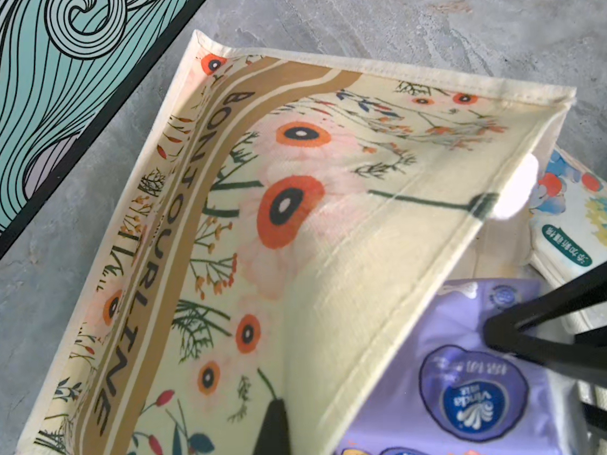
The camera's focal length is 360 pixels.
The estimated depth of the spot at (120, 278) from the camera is 38.5 centimeters.
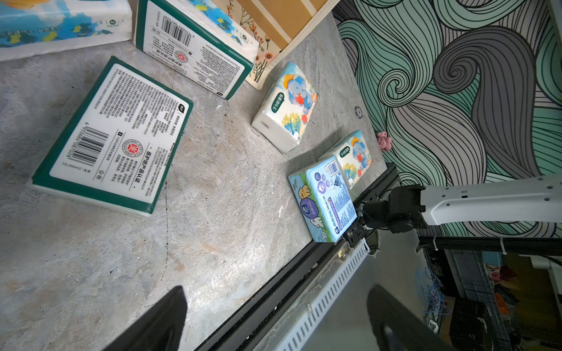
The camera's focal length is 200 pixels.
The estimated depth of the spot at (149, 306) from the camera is 23.0 centimeters.
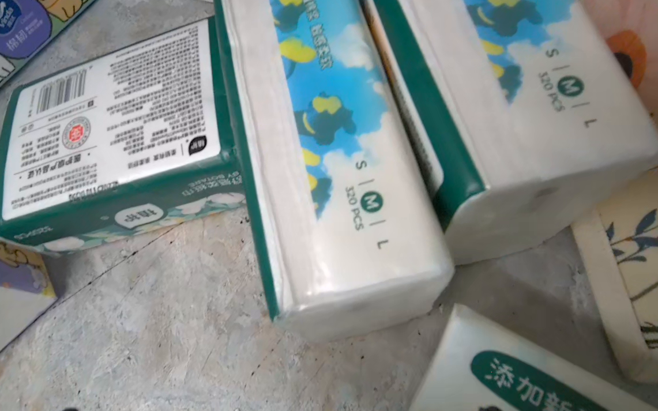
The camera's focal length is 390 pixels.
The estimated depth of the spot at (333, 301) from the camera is 11.2 centimeters.
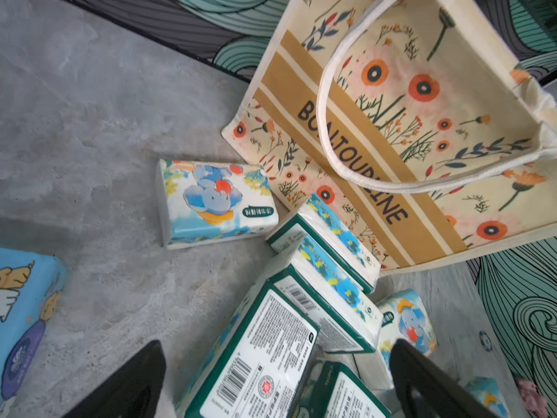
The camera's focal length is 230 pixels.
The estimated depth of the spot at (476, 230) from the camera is 28.6 centimeters.
